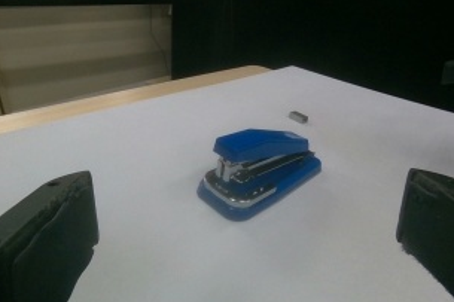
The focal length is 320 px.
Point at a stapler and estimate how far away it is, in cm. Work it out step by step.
Location: (268, 162)
Edges: (202, 199), (298, 135)
Apparent size = sqrt((298 - 202)^2 + (199 - 135)^2) = 115 px
Physical size: about 11.0 cm
Depth = focal length * physical size / apparent size = 320 * 11.0 / 115 = 30.6 cm
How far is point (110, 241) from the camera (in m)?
0.235
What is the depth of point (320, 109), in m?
0.491
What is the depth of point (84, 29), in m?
1.465
